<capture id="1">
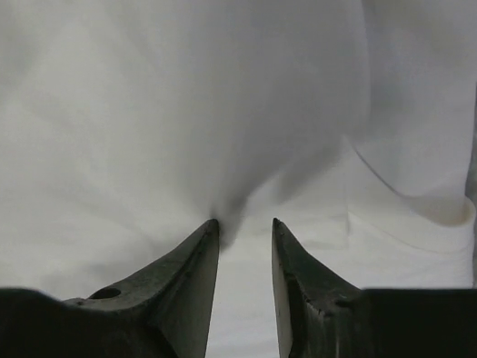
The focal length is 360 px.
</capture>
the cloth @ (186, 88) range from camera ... 5 in
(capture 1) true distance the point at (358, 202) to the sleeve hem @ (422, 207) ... 1 in
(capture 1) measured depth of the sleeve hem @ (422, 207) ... 6 in
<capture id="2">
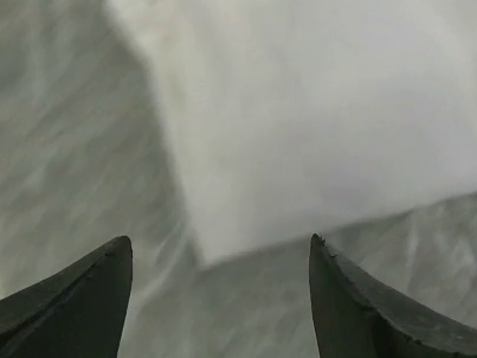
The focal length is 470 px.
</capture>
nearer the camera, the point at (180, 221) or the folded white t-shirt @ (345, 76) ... The point at (180, 221)
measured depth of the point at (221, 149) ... 12 in
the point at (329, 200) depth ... 13 in
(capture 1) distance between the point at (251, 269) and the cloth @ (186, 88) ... 4 in
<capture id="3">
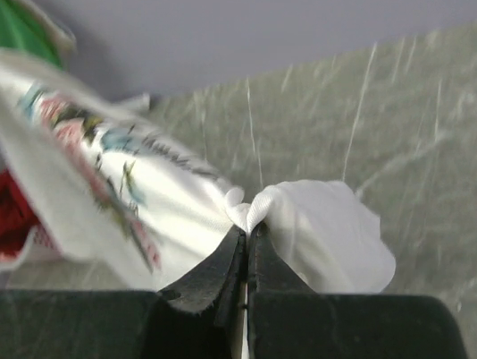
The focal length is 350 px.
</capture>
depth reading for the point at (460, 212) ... 17 in
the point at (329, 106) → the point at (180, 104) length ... 13 in
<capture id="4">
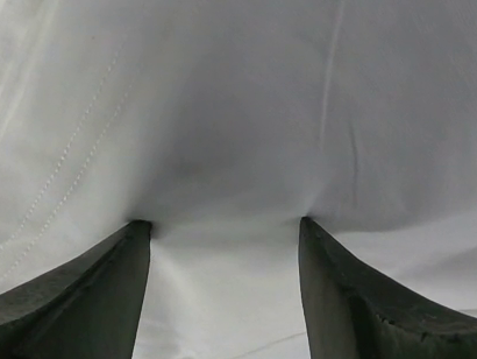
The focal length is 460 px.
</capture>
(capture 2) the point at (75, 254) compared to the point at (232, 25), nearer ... The point at (75, 254)
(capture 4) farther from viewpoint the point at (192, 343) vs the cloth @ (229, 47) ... The point at (192, 343)
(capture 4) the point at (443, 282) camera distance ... 6 in
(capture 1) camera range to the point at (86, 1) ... 4 in
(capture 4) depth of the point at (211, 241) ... 6 in
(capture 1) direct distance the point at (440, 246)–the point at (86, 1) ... 7 in
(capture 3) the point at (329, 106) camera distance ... 23 in
